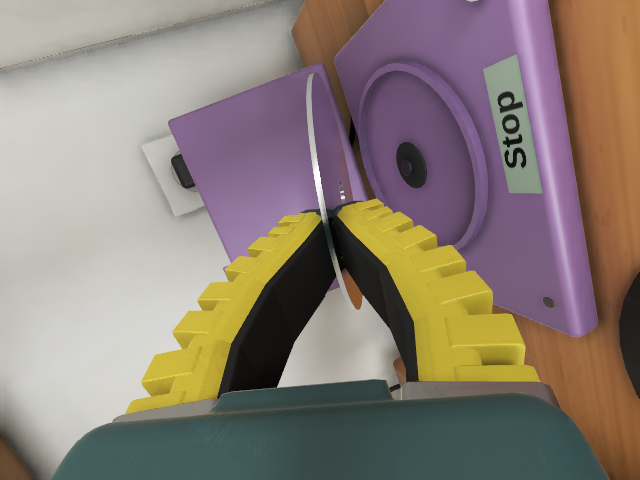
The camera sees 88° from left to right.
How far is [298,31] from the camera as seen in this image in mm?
363

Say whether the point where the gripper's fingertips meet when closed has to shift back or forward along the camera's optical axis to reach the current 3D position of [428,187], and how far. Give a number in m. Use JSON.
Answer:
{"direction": "forward", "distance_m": 0.087}

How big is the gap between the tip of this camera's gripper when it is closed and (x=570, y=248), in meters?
0.110

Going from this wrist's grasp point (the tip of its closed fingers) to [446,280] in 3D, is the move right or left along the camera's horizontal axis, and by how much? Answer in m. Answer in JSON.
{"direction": "right", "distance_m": 0.023}

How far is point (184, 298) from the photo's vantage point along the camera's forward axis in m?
0.394

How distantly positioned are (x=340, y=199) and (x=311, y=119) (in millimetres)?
50

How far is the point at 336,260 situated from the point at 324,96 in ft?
0.297

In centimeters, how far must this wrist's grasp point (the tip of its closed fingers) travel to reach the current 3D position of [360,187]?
17.5

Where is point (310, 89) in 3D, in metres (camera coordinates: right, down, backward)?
(-0.004, -0.059, -0.130)

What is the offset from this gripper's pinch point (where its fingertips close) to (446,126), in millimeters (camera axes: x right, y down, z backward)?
(65, -64, -48)

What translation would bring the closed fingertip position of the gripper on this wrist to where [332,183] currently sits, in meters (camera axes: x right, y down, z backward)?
(-0.002, -0.024, -0.005)

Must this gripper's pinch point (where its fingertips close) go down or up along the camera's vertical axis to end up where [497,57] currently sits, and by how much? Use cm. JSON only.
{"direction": "up", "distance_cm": 7.8}

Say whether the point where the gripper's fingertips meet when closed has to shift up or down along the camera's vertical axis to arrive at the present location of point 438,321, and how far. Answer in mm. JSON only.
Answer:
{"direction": "down", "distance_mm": 18}

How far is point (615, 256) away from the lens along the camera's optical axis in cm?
14.9

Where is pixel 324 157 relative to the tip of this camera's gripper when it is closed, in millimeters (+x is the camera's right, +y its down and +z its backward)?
(-6, -33, 6)

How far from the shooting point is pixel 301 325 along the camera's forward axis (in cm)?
11.6

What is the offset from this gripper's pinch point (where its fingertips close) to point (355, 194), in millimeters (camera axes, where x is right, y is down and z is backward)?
(26, -42, -167)

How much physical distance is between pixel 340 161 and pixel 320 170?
7.5cm

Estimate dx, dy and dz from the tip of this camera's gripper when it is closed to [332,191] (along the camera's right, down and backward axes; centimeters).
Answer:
(-0.2, -2.0, -0.1)

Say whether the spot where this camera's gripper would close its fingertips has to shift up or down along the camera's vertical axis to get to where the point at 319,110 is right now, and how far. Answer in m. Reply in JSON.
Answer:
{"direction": "up", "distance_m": 0.055}
